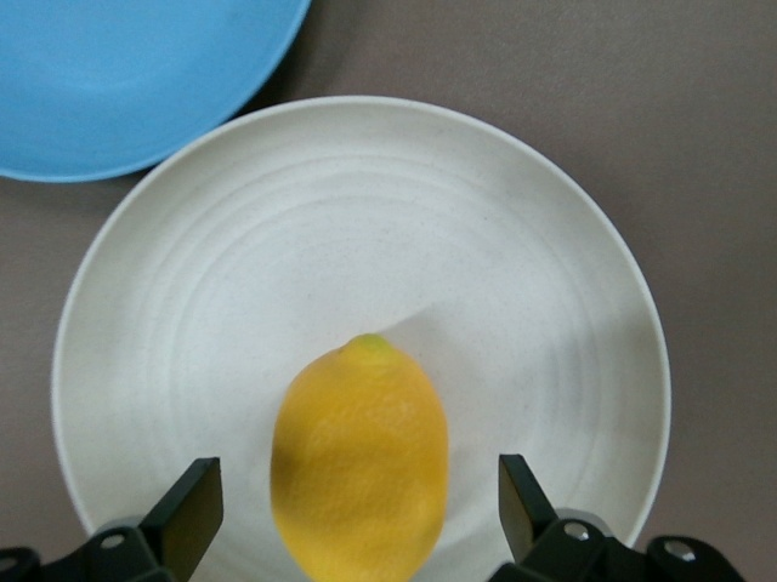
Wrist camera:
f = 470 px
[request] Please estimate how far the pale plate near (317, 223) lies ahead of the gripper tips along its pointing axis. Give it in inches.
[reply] 1.2 inches
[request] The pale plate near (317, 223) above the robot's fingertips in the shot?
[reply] yes
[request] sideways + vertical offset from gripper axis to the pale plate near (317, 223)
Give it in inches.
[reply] 0.7 inches left, then 3.3 inches up
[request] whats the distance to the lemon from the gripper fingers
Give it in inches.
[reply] 0.7 inches
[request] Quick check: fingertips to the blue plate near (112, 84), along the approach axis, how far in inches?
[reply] 1.2 inches
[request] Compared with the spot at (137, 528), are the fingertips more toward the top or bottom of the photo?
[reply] top
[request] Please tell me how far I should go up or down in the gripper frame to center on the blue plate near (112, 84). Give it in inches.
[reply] 5.4 inches up
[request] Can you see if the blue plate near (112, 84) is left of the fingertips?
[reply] yes
